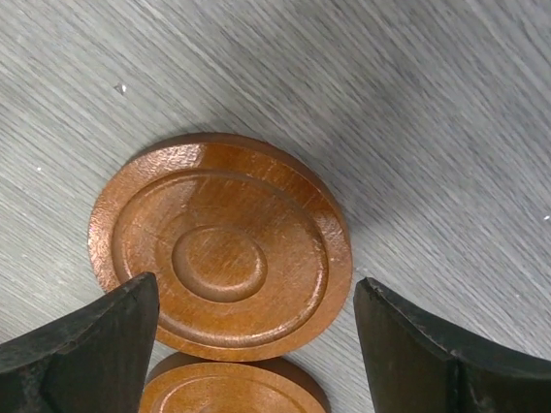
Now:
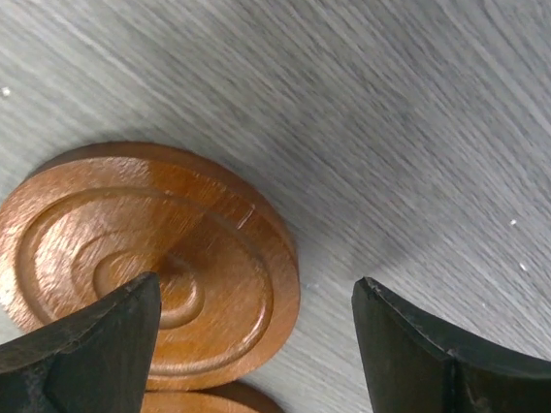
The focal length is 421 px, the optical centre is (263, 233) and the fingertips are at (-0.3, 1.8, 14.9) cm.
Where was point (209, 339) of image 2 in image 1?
[266, 313]
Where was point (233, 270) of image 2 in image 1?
[294, 248]
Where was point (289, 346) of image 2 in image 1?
[335, 326]
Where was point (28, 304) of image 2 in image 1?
[115, 271]
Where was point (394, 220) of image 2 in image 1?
[438, 211]
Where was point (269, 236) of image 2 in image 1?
[329, 218]
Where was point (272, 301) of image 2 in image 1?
[326, 279]
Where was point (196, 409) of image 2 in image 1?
[246, 382]
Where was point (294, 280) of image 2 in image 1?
[348, 260]
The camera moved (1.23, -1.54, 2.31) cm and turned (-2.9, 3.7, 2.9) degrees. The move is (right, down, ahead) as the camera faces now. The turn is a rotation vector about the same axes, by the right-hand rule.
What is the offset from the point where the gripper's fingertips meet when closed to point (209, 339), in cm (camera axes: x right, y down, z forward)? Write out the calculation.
In image 1: (266, 313)
Lens distortion: small
With the camera's turn undone = (266, 313) rotated by (2.9, -3.7, -2.9) degrees = (242, 292)
Shift in y = 292 - 339 = -47 px
Pixels from centre = 292 - 233 = 59 px
Depth = (focal length · move down - pixels from centre · move ahead) / shift = (421 · (-1.54) - 59 · 2.31) / (-47) = (-648.34 - 136.29) / (-47) = -784.63 / (-47) = 16.7 cm
Right of the camera = (x - centre x) · depth / focal length = (209 - 263) · 16.7 / 421 = -2.1 cm
Down from the camera = (y - centre y) · depth / focal length = (339 - 233) · 16.7 / 421 = 4.2 cm
From the fingertips = (right, down, depth) - fingertips = (-2.1, 4.2, 16.7) - (-0.3, 1.8, 14.9) = (-1.8, 2.4, 1.8) cm
Between the fingers? no
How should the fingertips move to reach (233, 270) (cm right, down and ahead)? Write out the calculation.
In image 1: (294, 248)
Lens distortion: small
With the camera's turn undone = (294, 248) rotated by (2.9, -3.7, -2.9) degrees = (267, 226)
Shift in y = 226 - 270 = -44 px
Pixels from centre = 226 - 233 = -7 px
Depth = (focal length · move down - pixels from centre · move ahead) / shift = (421 · (-1.54) - (-7) · 2.31) / (-44) = (-648.34 - (-16.17)) / (-44) = -632.17 / (-44) = 14.4 cm
Right of the camera = (x - centre x) · depth / focal length = (233 - 263) · 14.4 / 421 = -1.0 cm
Down from the camera = (y - centre y) · depth / focal length = (270 - 233) · 14.4 / 421 = 1.3 cm
From the fingertips = (right, down, depth) - fingertips = (-1.0, 1.3, 14.4) - (-0.3, 1.8, 14.9) = (-0.7, -0.5, -0.5) cm
Between the fingers? yes
